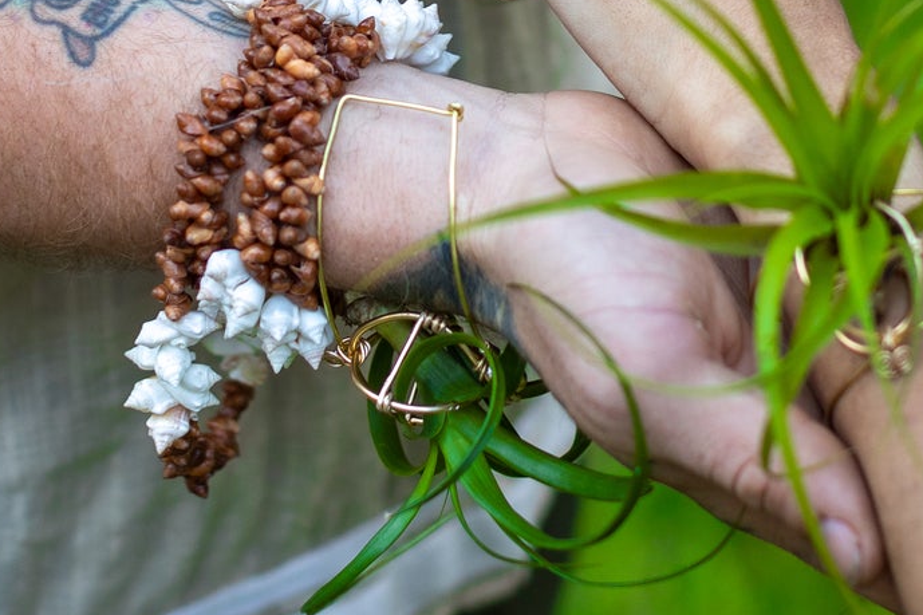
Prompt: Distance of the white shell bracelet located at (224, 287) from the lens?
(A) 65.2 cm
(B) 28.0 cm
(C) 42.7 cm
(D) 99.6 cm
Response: A

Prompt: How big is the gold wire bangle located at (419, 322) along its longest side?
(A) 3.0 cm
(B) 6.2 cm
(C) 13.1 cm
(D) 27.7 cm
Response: B

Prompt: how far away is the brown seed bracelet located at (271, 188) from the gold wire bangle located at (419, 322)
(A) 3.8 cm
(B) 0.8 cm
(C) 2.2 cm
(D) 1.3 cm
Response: A

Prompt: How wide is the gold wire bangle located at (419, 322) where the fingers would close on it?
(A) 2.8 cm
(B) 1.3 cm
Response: A

